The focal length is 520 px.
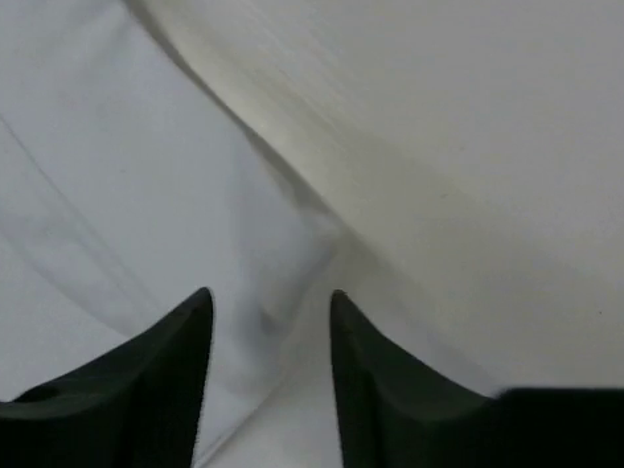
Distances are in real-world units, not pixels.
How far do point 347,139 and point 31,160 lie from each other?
5.90 inches

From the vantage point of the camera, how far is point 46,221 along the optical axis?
0.791 ft

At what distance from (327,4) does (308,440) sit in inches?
7.76

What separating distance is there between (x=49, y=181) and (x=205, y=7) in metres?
0.110

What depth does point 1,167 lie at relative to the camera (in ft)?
0.795

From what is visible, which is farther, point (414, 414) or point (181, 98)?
point (181, 98)

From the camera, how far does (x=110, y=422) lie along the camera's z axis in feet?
0.210

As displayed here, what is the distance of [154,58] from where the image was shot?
23.7 centimetres

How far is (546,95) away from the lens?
227 mm

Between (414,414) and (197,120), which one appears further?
(197,120)

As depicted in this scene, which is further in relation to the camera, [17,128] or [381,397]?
[17,128]

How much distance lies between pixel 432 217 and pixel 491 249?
0.094 feet

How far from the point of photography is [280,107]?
0.767 feet

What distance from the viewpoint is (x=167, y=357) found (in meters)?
0.094

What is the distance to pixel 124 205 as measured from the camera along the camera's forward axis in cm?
23.7

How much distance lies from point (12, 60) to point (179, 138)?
0.301ft

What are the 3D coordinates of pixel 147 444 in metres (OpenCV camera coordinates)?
(-0.026, 0.033, 0.079)

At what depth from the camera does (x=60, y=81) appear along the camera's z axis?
0.240 meters

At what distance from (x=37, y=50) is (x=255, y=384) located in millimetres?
187

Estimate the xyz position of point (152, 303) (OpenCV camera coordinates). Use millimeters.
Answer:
(-73, 32, 234)

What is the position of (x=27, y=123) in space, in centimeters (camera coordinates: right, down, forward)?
(-13.6, -5.3, 24.1)
